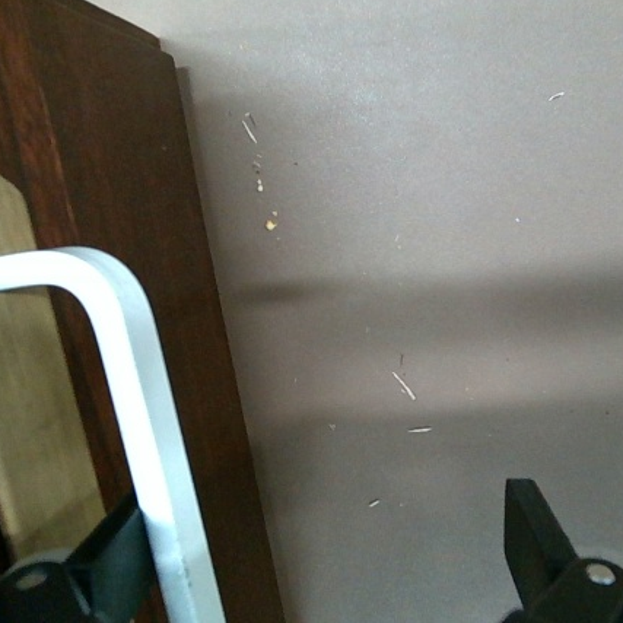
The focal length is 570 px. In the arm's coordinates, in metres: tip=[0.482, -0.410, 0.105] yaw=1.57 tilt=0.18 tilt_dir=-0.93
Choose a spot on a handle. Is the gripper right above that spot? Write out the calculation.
Handle: at (99, 280)
Spot straight below the gripper: (387, 362)
Gap right in the picture ≈ -0.045 m
Gap up in the picture ≈ 0.069 m
Picture right, in the arm's axes = (cos(yaw), sin(yaw)) = (cos(1.57), sin(1.57)) = (0.001, 1.000)
Picture up, in the arm's axes = (-sin(yaw), cos(yaw)) = (-1.000, 0.001)
Move = gap right × picture right + gap up × picture up = -0.045 × (0.001, 1.000) + 0.069 × (-1.000, 0.001) = (-0.069, -0.045) m
Goal = tip + move = (0.482, -0.410) + (-0.069, -0.045) = (0.413, -0.455) m
Length of the move = √((-0.069)² + (-0.045)²) = 0.082 m
Lined up (within 0.02 m)? 0.082 ≥ 0.02, so no
